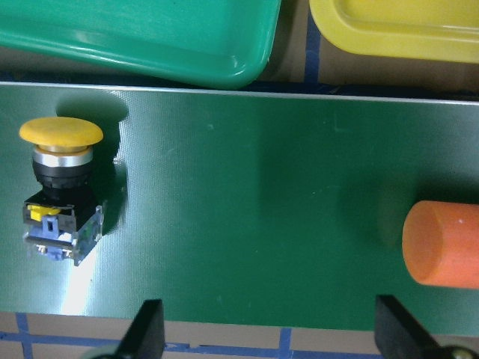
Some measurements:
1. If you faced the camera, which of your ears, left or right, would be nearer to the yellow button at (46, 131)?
Right.
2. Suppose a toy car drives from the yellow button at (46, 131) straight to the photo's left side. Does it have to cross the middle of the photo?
No.
